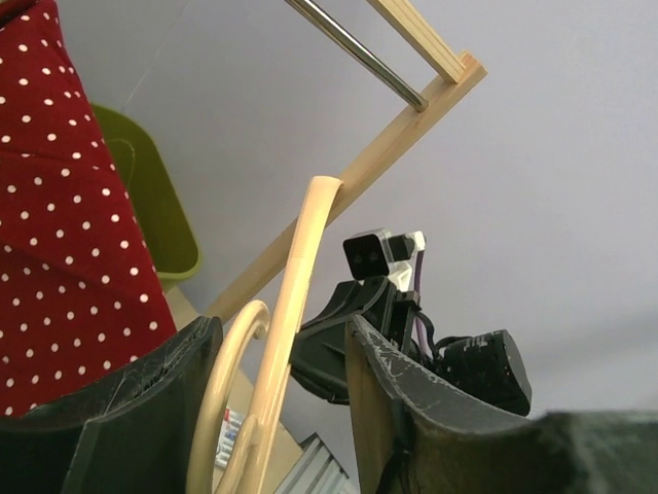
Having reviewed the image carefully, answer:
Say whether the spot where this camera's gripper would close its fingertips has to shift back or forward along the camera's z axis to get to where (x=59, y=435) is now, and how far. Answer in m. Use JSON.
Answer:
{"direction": "back", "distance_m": 0.098}

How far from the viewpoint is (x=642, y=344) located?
0.67m

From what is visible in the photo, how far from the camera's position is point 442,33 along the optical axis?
66.5cm

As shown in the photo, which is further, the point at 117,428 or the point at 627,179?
the point at 627,179

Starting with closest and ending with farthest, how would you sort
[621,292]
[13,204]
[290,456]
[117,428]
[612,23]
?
[117,428], [13,204], [612,23], [621,292], [290,456]

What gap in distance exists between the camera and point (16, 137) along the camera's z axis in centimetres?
17.6

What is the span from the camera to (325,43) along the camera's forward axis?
72.1cm

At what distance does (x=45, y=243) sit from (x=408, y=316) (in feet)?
0.86

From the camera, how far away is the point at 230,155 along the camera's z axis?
81.9 cm

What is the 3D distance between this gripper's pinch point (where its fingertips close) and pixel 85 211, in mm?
103

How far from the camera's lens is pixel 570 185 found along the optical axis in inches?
25.75

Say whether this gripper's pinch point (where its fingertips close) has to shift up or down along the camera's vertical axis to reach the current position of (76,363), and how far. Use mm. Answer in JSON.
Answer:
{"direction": "down", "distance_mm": 25}

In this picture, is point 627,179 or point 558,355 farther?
point 558,355

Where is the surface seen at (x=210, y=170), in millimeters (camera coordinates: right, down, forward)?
(-230, -147, 840)

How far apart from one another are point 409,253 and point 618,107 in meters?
0.43

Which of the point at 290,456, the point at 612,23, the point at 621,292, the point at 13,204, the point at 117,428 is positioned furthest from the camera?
the point at 290,456

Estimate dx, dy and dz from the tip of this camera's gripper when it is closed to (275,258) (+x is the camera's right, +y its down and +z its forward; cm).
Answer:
(-3.5, -1.5, 26.3)

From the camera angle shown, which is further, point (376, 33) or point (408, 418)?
point (376, 33)

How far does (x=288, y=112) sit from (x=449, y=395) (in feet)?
2.42

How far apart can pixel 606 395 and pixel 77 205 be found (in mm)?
779

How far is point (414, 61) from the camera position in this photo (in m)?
0.69

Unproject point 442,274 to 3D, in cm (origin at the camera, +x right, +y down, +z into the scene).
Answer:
(18.5, 4.5, 73.5)

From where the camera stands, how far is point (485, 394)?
36.3 cm

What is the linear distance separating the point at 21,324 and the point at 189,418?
0.431ft

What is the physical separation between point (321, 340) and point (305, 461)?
0.55m

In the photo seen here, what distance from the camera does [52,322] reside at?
0.608 feet

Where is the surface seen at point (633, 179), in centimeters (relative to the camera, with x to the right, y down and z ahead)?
(42.0, -9.3, 62.9)
